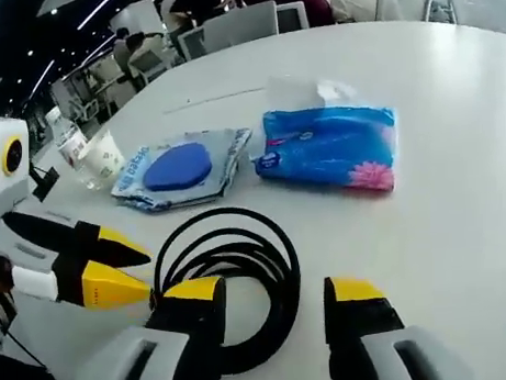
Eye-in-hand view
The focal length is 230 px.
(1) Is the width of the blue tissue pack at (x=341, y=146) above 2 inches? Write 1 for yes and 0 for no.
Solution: 1
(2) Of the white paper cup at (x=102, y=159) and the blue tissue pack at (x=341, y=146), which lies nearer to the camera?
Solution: the blue tissue pack
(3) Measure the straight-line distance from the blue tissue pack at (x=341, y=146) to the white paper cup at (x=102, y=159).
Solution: 13.5 inches
